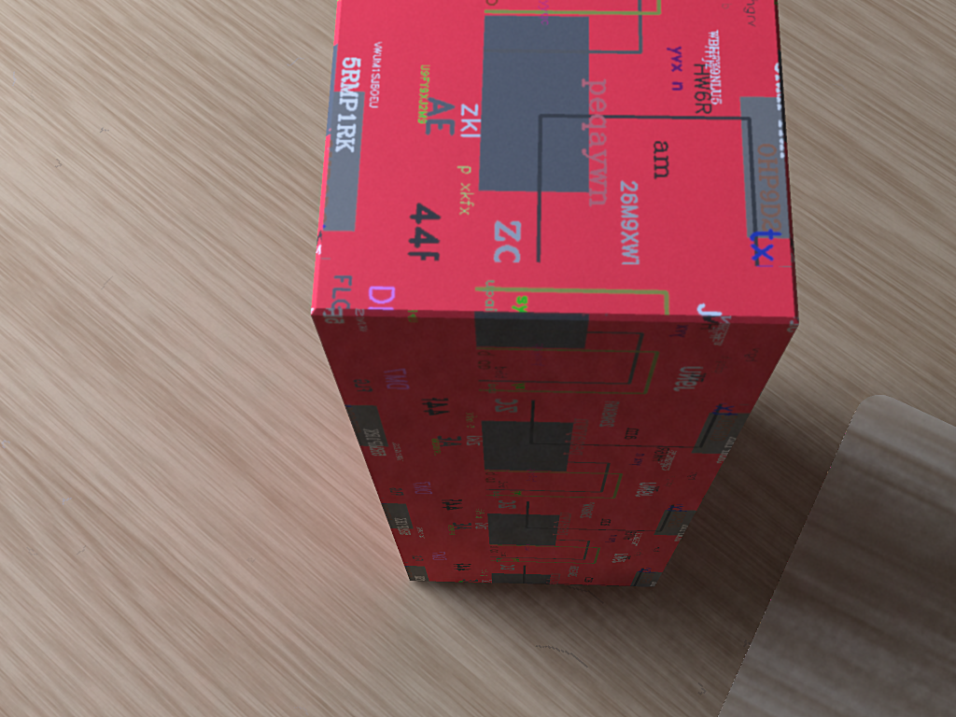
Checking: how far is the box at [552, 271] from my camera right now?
The box at [552, 271] sits about 18.4 cm away.

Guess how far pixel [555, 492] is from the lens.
27.1 cm from the camera.

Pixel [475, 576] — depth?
Maybe 35.7 cm.

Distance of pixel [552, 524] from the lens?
29.7 cm.

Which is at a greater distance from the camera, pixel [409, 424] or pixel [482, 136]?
That's pixel [409, 424].

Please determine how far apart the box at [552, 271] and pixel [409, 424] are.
Somewhere around 5.7 cm.

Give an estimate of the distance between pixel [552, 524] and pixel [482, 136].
Roughly 12.8 cm in a straight line.

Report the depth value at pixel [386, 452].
Looks like 24.7 cm.

